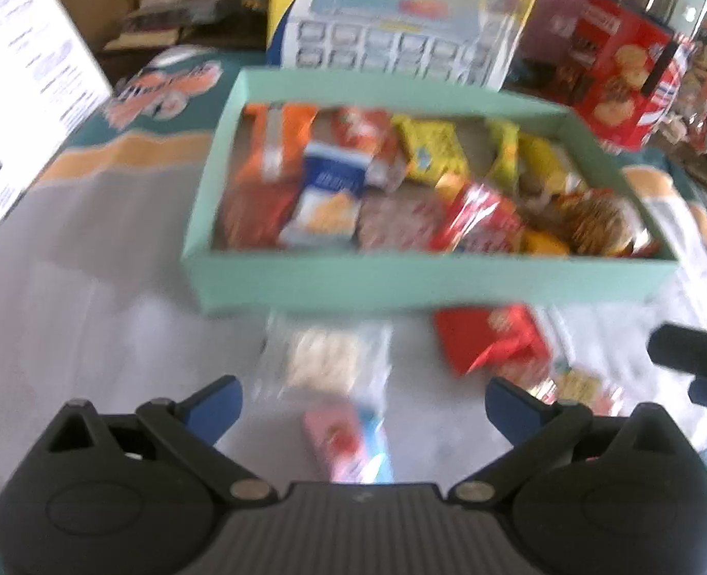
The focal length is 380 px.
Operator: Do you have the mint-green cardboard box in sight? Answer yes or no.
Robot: Yes.
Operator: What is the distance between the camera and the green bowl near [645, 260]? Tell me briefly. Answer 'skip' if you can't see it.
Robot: skip
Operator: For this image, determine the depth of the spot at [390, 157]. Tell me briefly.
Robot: About 324 millimeters.
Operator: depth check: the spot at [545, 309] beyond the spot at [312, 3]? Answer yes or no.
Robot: No.
